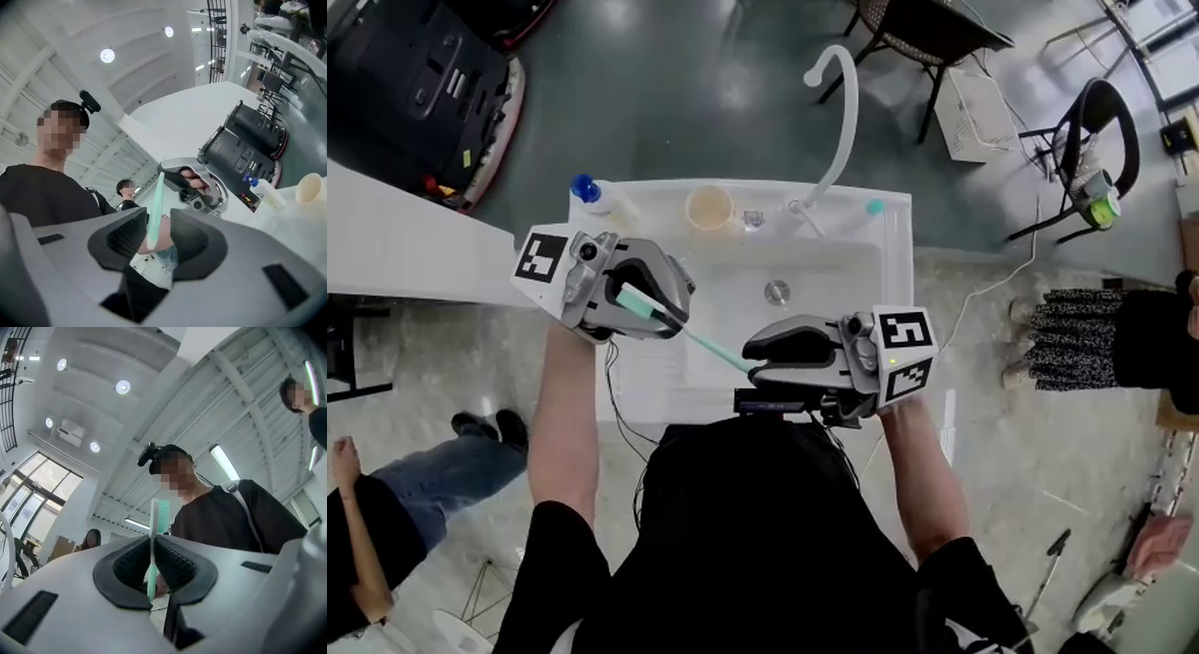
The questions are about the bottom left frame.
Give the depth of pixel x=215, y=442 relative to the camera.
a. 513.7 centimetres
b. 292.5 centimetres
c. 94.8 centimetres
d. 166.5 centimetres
d
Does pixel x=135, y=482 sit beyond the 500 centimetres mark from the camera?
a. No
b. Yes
a
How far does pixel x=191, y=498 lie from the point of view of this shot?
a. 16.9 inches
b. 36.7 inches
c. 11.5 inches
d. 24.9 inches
a
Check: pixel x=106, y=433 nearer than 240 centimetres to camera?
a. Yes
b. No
b
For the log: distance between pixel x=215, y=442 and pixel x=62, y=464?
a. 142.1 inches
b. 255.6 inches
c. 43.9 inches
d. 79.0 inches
b
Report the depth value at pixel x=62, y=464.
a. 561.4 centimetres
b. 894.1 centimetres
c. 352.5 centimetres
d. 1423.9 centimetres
c
